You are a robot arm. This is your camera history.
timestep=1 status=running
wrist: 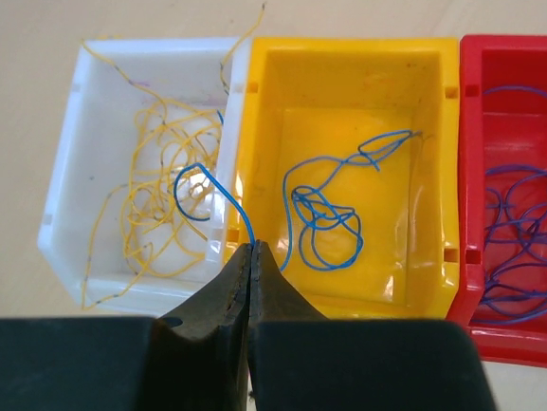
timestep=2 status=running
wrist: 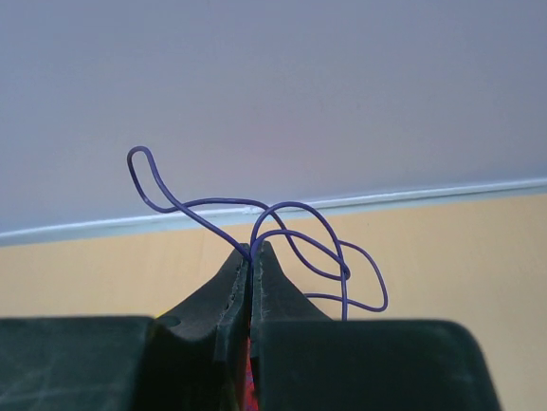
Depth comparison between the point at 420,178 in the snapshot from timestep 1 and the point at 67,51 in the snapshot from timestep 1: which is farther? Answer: the point at 67,51 in the snapshot from timestep 1
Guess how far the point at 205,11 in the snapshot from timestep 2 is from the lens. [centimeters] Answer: 38.5 centimetres
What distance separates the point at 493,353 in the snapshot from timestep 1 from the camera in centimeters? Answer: 21.4 centimetres
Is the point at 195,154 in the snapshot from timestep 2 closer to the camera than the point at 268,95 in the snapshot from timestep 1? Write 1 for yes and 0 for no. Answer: 0
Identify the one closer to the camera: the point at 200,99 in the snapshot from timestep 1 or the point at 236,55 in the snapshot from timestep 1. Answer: the point at 236,55 in the snapshot from timestep 1
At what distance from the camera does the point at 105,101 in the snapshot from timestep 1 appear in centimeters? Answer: 27.6 centimetres
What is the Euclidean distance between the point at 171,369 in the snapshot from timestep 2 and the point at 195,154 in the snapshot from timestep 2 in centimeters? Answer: 51.2 centimetres
